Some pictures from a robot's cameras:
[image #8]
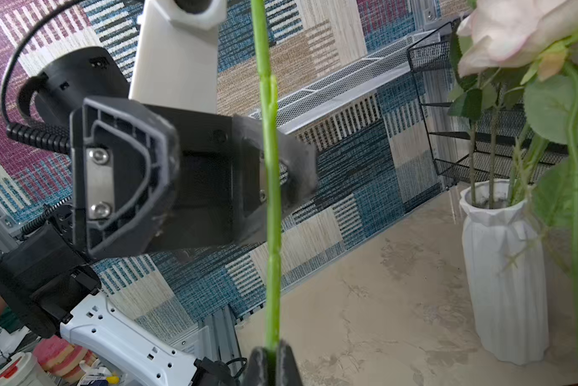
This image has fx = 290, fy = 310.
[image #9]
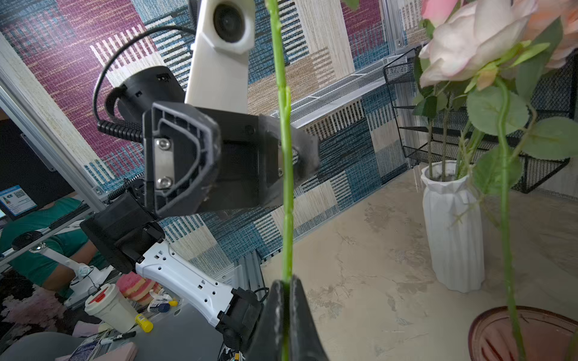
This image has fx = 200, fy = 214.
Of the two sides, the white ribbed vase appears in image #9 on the right.
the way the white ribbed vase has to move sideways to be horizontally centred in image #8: left.
